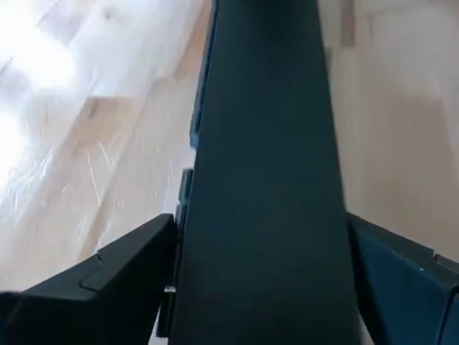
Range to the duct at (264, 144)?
Estimated at 0.106 m.
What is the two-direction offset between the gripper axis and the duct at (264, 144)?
Adjust 0.004 m right and 0.029 m up.
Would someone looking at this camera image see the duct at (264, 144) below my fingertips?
No.
